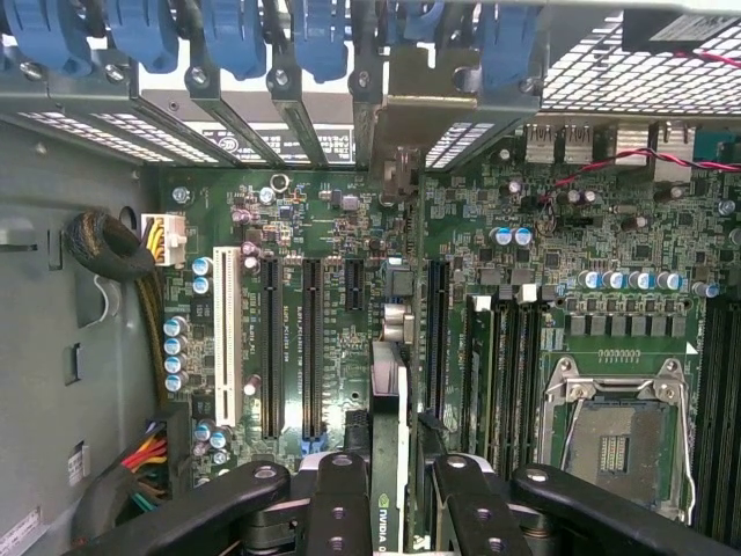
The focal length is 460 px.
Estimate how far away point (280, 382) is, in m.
0.228
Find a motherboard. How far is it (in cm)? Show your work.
Location: (534, 306)
Edge pixels: (168, 365), (703, 333)
Size in pixels = sqrt((703 - 168)^2 + (365 - 333)^2) = 536 px
Physical size: about 27.1 cm
Distance = focal length * physical size / size in pixels = 460 * 27.1 / 536 = 23.3 cm
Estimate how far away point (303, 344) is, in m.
0.228
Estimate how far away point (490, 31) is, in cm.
10.0
